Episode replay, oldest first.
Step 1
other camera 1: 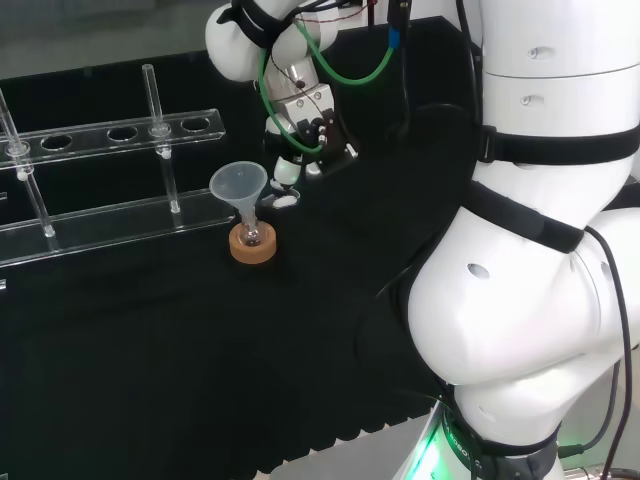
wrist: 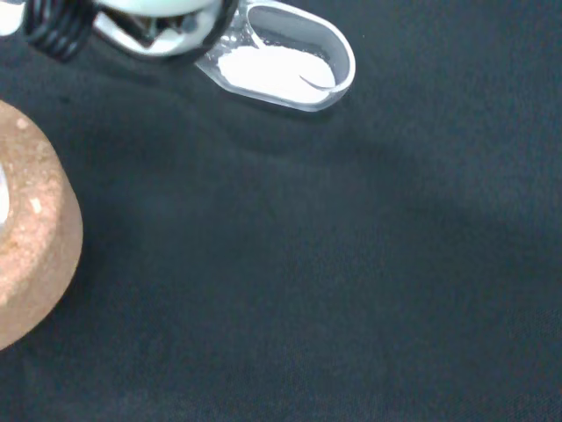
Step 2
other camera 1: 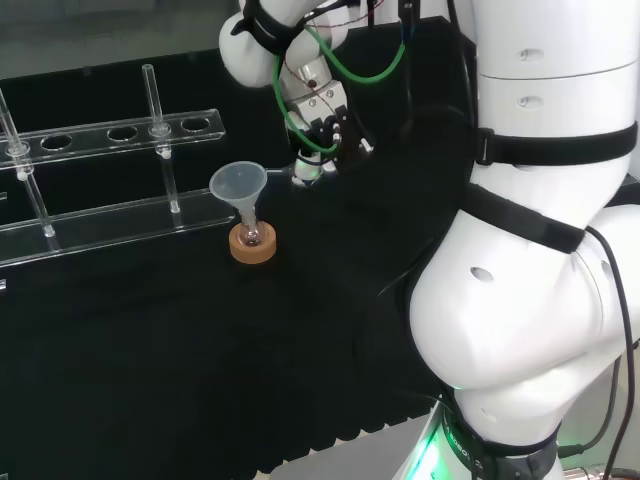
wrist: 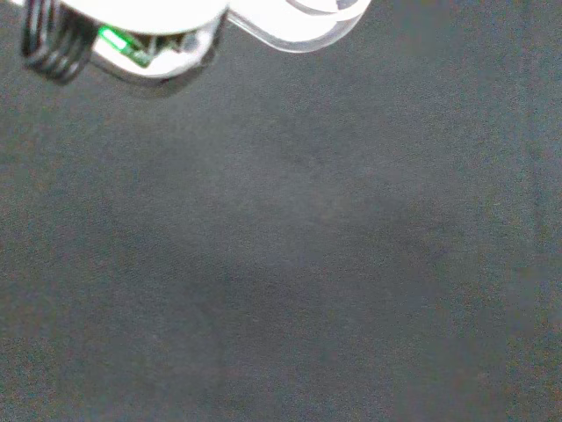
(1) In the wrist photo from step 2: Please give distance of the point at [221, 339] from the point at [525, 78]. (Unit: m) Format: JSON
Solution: {"value_m": 0.192}
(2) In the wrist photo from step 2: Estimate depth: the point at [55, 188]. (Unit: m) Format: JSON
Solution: {"value_m": 0.176}
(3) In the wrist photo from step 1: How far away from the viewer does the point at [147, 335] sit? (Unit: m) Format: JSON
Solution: {"value_m": 0.170}
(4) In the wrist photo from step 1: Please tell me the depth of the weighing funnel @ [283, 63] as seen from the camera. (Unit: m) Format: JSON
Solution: {"value_m": 0.212}
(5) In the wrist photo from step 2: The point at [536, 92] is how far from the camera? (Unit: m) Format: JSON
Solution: {"value_m": 0.257}
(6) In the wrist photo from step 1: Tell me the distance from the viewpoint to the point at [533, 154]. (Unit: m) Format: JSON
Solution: {"value_m": 0.222}
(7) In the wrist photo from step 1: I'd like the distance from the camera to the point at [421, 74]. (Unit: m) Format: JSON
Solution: {"value_m": 0.230}
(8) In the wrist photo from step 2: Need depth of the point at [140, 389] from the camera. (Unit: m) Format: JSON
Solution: {"value_m": 0.159}
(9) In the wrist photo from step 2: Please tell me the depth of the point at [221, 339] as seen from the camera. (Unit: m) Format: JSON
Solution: {"value_m": 0.171}
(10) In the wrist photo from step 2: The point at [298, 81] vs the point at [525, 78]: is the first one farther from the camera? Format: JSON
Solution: {"value": false}
